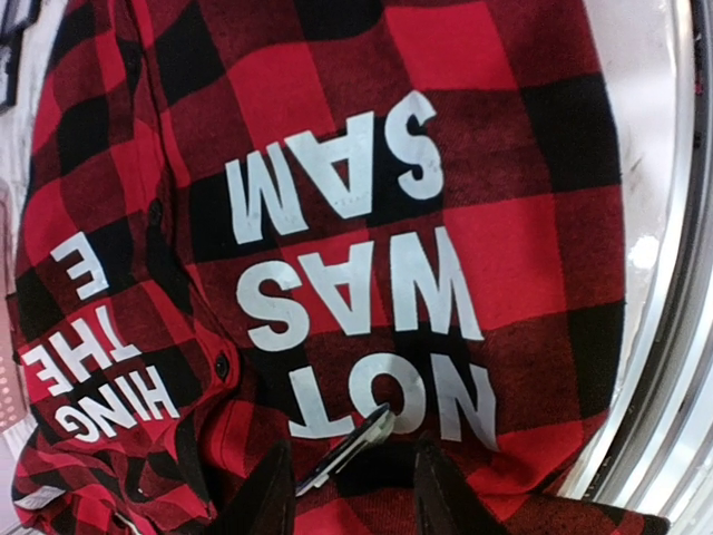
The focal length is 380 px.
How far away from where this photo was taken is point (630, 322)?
0.122 m

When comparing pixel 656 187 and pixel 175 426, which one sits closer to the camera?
pixel 656 187

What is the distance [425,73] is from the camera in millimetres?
113

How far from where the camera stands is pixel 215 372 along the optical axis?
0.591 feet

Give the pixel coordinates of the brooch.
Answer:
(348,446)

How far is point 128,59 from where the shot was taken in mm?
155

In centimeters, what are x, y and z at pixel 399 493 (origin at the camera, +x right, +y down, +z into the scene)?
(1.5, 7.5, 10.8)

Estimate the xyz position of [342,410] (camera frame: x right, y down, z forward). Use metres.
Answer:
(-0.004, 0.064, 0.155)

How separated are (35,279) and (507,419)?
0.826 feet

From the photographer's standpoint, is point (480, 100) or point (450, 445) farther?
point (450, 445)

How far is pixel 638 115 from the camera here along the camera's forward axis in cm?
10.5

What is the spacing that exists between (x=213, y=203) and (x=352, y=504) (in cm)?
13.2

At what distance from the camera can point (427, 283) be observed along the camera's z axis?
0.135m

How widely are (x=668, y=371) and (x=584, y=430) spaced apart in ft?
0.242

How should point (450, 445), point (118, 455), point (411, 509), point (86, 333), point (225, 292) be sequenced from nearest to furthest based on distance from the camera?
1. point (411, 509)
2. point (450, 445)
3. point (225, 292)
4. point (86, 333)
5. point (118, 455)

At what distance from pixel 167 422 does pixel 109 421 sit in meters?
0.050

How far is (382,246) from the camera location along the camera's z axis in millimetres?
140

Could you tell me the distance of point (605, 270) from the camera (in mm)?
106
